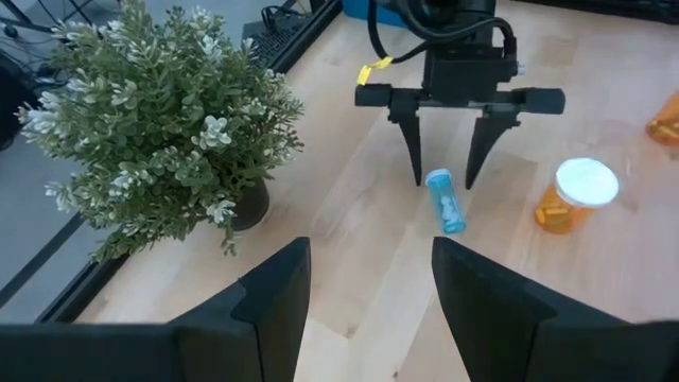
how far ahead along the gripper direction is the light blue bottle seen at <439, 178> 23.1 cm
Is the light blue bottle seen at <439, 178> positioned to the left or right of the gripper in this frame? right
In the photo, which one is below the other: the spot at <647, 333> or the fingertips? the spot at <647, 333>
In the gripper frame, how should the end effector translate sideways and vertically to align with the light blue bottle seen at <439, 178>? right by 8.6 cm / down by 4.7 cm
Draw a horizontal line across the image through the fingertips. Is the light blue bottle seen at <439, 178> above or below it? above
